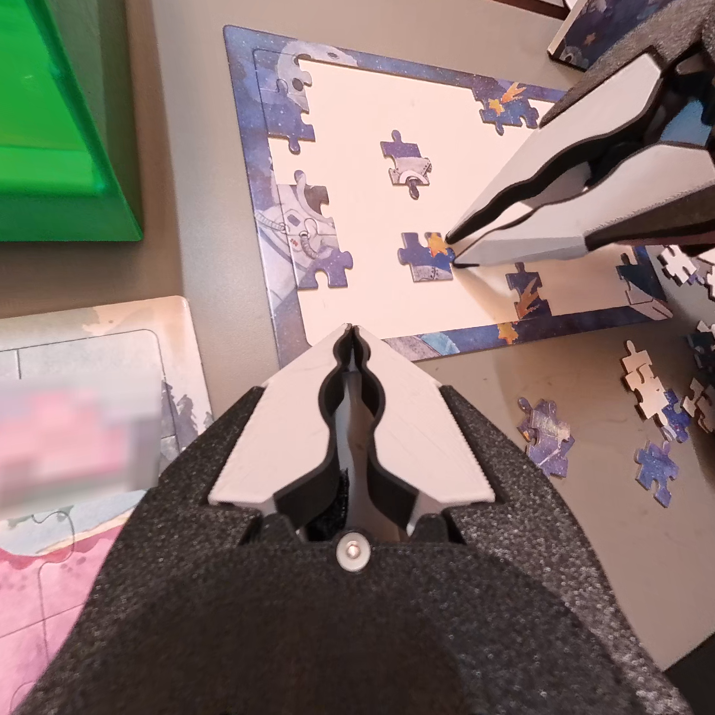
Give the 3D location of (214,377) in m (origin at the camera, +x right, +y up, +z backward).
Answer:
(-0.063, -0.009, -0.133)

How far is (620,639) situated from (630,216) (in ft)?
0.48

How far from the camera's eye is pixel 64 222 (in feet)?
0.32

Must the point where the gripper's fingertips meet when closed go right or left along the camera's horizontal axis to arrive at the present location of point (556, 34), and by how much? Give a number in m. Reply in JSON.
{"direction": "right", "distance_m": 0.191}

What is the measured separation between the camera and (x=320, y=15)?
203 mm

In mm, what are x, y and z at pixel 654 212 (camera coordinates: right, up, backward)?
(117, 57, -119)

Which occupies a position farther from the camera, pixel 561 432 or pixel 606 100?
pixel 561 432

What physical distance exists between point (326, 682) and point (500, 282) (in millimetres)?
203

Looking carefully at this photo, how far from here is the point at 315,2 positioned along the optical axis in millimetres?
204

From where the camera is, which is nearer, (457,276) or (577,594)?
(577,594)

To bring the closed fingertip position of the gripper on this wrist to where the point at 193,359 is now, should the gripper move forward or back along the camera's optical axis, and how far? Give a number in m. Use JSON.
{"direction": "back", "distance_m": 0.022}

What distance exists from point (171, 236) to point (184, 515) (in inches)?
5.16

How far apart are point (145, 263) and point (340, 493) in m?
0.14

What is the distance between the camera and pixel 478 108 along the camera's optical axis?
22.9cm

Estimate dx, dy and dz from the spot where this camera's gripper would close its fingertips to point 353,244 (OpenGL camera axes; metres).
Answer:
(-0.002, 0.050, -0.017)

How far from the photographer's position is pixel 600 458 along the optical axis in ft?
0.60

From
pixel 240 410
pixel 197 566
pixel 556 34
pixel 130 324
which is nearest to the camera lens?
pixel 197 566

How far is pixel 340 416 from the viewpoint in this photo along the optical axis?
145 millimetres

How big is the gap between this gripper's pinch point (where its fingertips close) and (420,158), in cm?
13.2

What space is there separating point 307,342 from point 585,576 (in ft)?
0.41

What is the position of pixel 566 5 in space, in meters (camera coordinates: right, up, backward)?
(0.214, 0.361, -0.308)

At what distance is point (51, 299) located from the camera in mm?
122

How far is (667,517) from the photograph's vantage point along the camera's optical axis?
18.6 cm

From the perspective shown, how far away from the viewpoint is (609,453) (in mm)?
186

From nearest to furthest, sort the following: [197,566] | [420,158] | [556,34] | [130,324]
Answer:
[197,566]
[130,324]
[420,158]
[556,34]
